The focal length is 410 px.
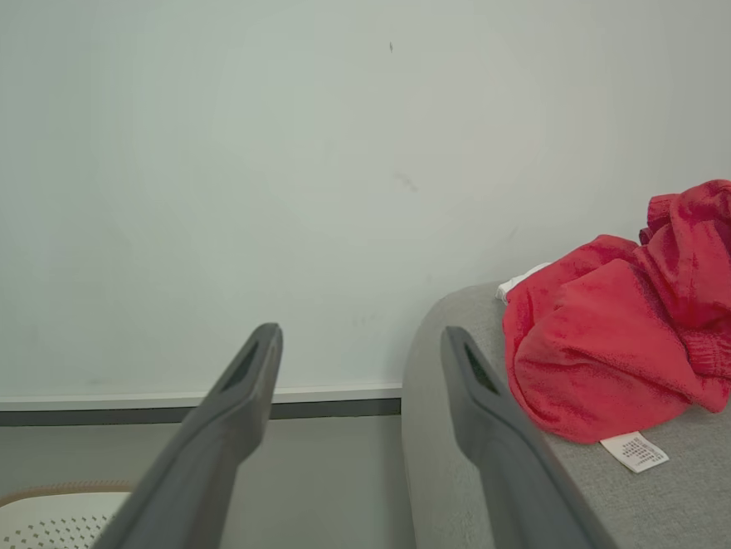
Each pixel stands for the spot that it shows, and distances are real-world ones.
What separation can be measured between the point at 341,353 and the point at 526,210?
1.211 feet

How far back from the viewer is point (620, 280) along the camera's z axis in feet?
0.940

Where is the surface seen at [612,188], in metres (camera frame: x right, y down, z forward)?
(0.350, -0.123, 0.580)

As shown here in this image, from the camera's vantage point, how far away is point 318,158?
55.7 centimetres

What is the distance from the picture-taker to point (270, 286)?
2.082ft

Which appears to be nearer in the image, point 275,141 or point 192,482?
point 192,482

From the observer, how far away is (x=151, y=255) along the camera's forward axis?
60.8 cm

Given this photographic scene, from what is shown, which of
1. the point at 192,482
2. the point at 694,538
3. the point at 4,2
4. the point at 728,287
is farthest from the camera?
the point at 4,2

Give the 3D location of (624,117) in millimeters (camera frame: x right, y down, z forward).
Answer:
(340, -206, 541)

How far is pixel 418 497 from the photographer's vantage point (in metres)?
0.378

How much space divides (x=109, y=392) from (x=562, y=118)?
852 millimetres

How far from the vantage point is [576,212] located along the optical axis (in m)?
0.594

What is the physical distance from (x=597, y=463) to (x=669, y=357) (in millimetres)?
81

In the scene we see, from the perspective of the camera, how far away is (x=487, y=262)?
0.625m

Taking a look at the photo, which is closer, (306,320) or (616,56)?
(616,56)

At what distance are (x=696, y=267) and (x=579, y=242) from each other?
1.174 feet

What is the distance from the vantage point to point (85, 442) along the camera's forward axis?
70.0 cm

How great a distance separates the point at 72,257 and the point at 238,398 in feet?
2.200

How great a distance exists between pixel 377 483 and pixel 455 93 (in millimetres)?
571

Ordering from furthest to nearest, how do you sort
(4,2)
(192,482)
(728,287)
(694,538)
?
(4,2) → (728,287) → (694,538) → (192,482)

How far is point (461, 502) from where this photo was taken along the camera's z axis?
278mm

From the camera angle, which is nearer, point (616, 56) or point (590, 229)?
point (616, 56)

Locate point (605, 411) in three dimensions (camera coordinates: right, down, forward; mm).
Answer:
(154, 88, 250)
